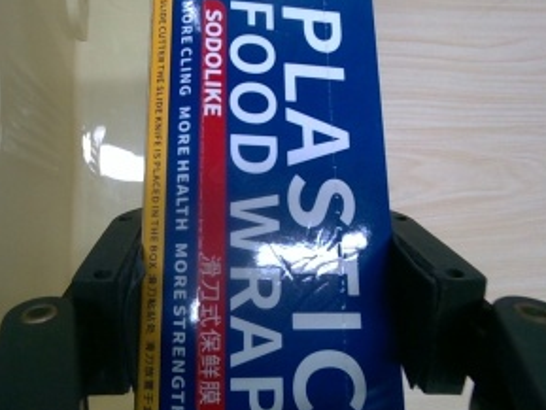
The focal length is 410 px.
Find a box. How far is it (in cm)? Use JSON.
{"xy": [269, 363], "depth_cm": 8.4}
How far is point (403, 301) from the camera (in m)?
0.09
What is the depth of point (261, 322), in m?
0.09
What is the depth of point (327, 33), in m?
0.11
